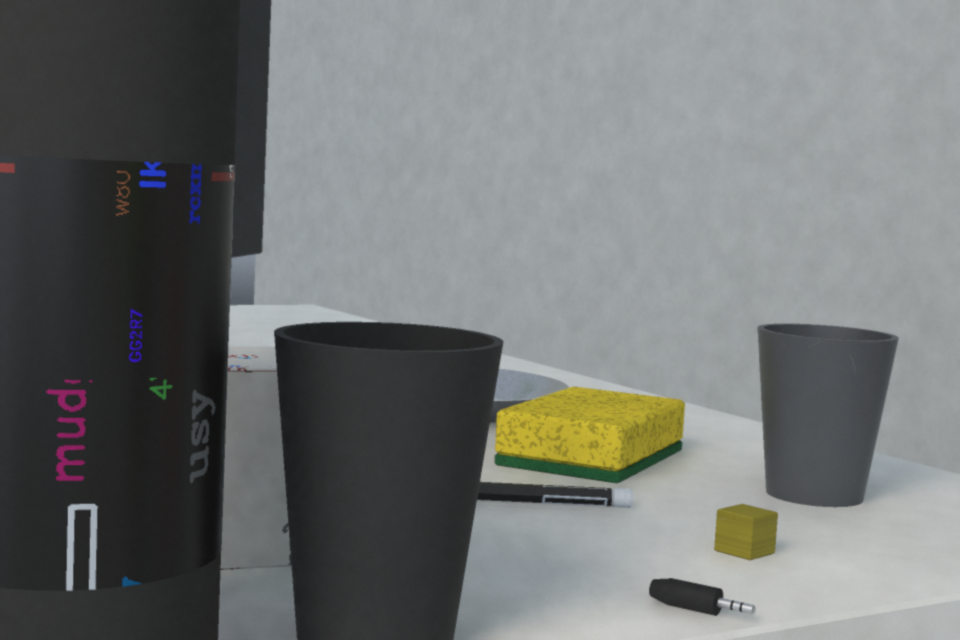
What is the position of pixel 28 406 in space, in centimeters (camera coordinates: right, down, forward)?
(-11.9, 2.3, 38.1)

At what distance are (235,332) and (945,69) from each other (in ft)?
7.774

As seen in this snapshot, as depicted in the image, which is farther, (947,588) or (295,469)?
(947,588)

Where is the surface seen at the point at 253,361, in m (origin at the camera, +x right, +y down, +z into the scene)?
(-0.088, 0.016, 0.563)

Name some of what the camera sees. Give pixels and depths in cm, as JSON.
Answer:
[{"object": "plug", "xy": [695, 597], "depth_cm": 52.7}]

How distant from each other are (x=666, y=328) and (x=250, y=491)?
3.413 metres

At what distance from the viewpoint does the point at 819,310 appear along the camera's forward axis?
3.494 metres

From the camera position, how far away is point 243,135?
1.065 meters

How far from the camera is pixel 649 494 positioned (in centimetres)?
71.9

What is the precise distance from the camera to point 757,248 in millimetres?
3647

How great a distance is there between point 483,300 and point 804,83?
1400 mm

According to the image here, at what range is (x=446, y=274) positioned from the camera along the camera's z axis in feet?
15.476

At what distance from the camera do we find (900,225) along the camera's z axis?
330.2 centimetres

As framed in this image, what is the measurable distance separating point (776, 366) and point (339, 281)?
4.585m

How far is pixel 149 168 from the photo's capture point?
384 millimetres

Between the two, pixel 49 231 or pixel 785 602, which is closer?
pixel 49 231

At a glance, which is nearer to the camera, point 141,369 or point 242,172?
point 141,369

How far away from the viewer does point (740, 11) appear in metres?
3.673
